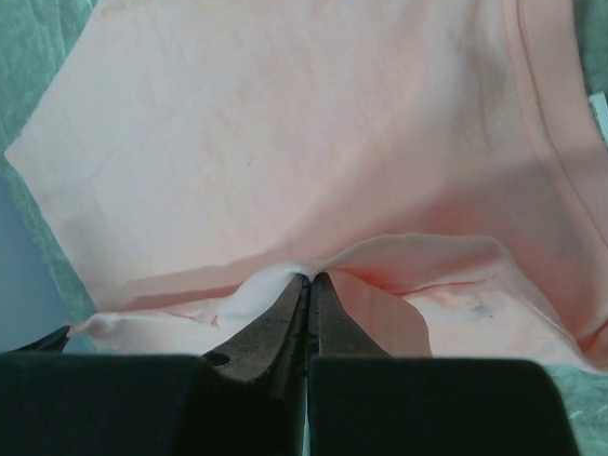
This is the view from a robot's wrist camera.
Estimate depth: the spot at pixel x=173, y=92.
Roughly 0.348 metres.
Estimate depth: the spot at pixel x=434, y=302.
Roughly 0.243 metres.
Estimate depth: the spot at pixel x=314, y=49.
Roughly 0.252 metres.
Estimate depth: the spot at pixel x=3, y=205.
Roughly 0.737 metres.
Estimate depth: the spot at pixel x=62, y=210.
Roughly 0.591 metres.
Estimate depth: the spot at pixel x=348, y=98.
Roughly 0.250 metres.
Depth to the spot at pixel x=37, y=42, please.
Roughly 0.456 metres.
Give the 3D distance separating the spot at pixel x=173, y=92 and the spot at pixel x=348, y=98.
The distance is about 0.167 metres.
